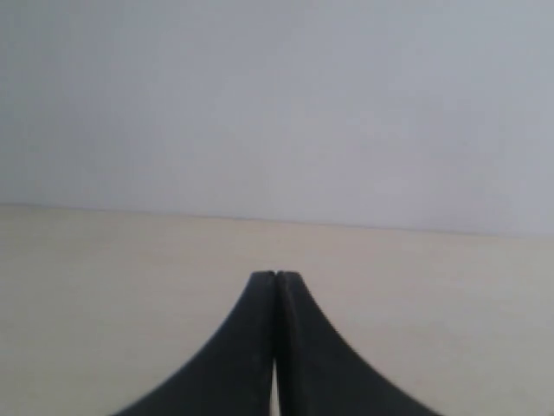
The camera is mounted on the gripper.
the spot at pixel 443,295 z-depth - 559 millimeters
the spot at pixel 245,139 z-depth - 657 millimeters
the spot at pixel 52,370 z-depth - 378 millimeters
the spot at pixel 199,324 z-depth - 454 millimeters
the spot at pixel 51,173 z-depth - 652 millimeters
